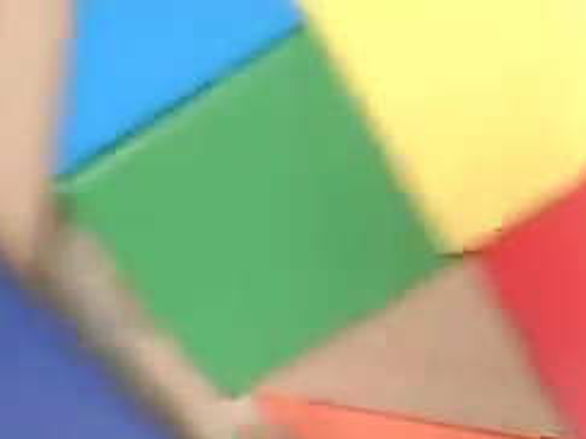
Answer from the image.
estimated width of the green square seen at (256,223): 3 centimetres
